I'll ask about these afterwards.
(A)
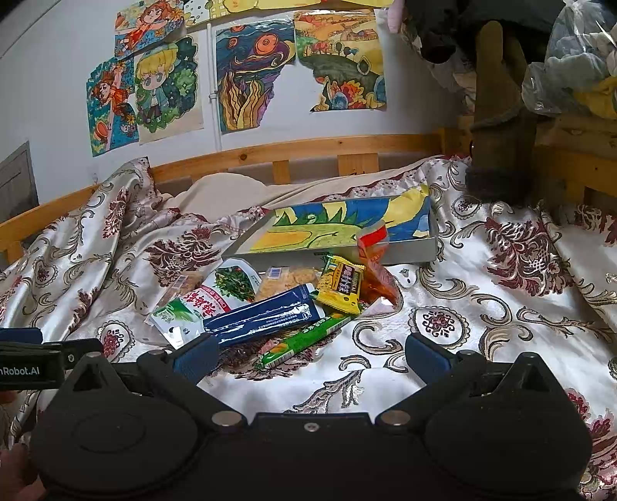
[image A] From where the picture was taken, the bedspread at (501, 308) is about 28.2 cm away.
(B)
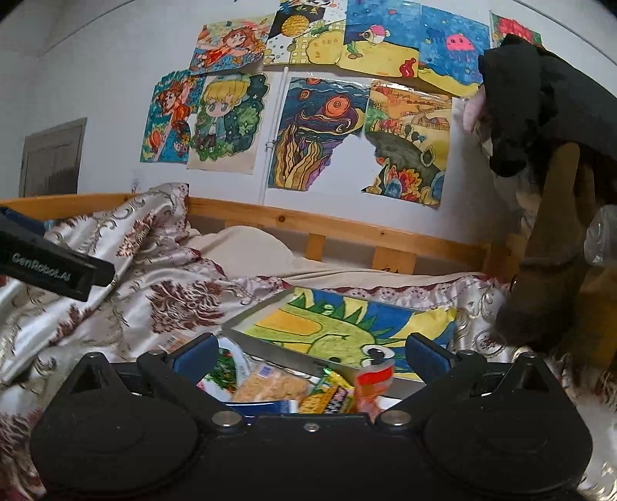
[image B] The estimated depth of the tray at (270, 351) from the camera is 40.8 cm.
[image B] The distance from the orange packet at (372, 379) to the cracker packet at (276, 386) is 12.3 cm.
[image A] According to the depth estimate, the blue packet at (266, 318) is 31.2 cm from the camera.
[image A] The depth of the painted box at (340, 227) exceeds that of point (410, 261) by 18.3 cm.
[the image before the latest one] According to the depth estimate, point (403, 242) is 37.9 cm from the camera.
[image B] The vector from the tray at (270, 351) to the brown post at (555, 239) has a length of 47.4 cm.
